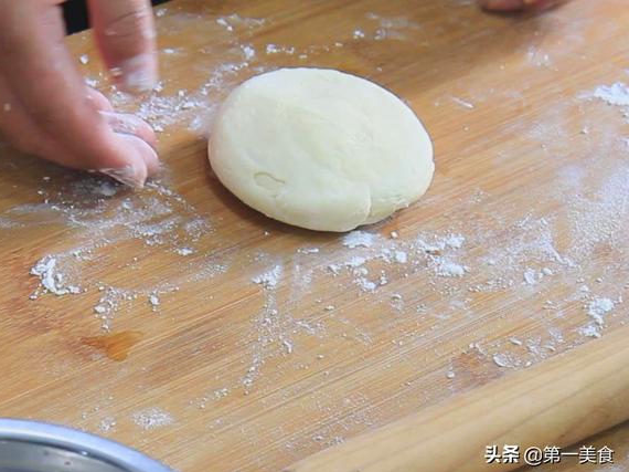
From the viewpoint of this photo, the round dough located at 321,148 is 53 centimetres away.
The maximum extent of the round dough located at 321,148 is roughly 8 centimetres.
